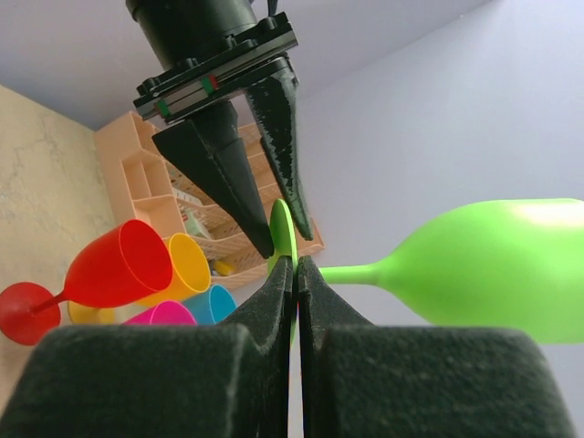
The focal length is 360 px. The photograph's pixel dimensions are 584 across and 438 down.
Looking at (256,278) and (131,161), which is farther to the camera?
(256,278)

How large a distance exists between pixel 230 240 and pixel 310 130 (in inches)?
13.56

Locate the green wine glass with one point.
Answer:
(494, 264)

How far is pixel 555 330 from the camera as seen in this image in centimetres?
16.9

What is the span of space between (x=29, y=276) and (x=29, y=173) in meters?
0.156

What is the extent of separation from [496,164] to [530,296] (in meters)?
0.720

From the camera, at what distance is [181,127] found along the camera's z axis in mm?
166

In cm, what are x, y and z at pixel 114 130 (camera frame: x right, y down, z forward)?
(-33.5, -17.1, 64.9)

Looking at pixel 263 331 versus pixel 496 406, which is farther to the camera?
pixel 263 331

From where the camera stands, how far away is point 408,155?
0.833 m

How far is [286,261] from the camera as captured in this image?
13.4 centimetres

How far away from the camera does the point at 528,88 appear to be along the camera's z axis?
783 mm

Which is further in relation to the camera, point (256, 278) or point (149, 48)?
point (256, 278)

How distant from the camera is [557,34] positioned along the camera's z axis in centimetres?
78.3

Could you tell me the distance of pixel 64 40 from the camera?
53.2 centimetres

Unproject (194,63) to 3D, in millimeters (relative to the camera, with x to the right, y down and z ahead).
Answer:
(-47, -74, 163)

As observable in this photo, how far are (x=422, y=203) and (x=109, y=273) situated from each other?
2.175 feet

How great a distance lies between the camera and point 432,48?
853 millimetres
